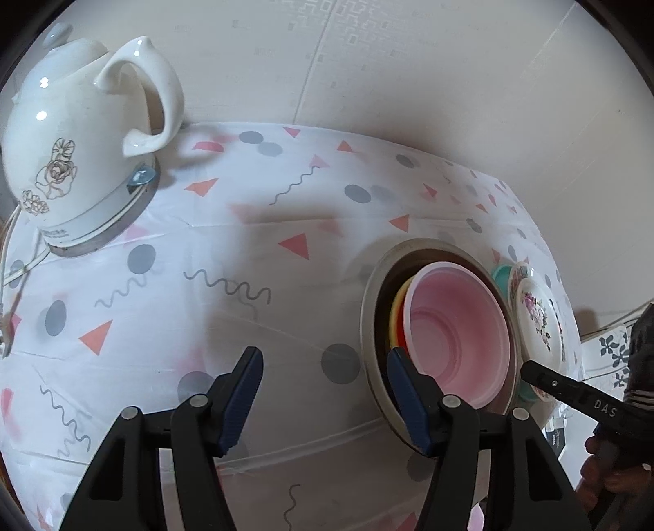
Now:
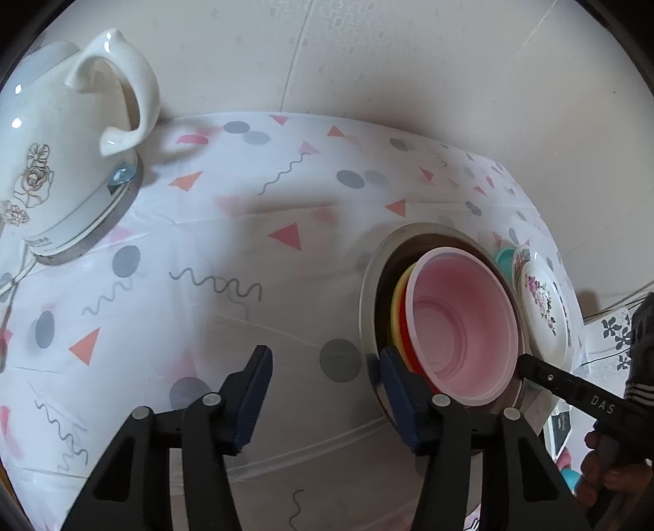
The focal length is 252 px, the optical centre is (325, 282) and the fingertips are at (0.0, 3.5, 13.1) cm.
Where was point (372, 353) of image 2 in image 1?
[371, 358]
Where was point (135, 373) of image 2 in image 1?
[145, 365]
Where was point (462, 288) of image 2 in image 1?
[457, 301]
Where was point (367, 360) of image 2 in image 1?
[365, 365]
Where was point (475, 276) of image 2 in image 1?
[471, 290]
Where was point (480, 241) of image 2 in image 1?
[478, 257]
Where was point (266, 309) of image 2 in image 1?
[274, 312]
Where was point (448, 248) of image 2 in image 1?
[445, 263]
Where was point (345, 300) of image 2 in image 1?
[347, 308]
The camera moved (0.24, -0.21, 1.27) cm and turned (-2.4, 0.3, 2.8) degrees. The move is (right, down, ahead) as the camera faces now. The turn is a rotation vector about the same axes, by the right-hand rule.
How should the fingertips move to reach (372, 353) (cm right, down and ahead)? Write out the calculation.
In image 1: (371, 358)
Lens distortion: small
With the camera's turn undone = (371, 358) rotated by (2.4, -0.3, -2.8) degrees = (372, 344)
Shift in y = 344 - 353 = -9 px, too small to triangulate
Depth ≈ 11.6 cm
Right of the camera ≈ 2.3 cm
Down from the camera ≈ 3.4 cm
From the fingertips = (right, down, depth) - fingertips = (2.3, 3.4, 11.6) - (0.0, 3.5, 13.1) = (2.3, -0.1, -1.5) cm
Would closing now pinch that exact spot? maybe
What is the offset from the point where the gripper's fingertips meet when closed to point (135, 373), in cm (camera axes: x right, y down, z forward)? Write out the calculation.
In image 1: (145, 365)
Lens distortion: too large to triangulate
Depth ≈ 11.7 cm
Right of the camera ≈ -11.9 cm
Down from the camera ≈ 5.7 cm
From the fingertips = (right, down, depth) - fingertips = (-11.9, 5.7, 11.7) - (0.0, 3.5, 13.1) = (-11.9, 2.2, -1.4) cm
Would closing now pinch that exact spot? no
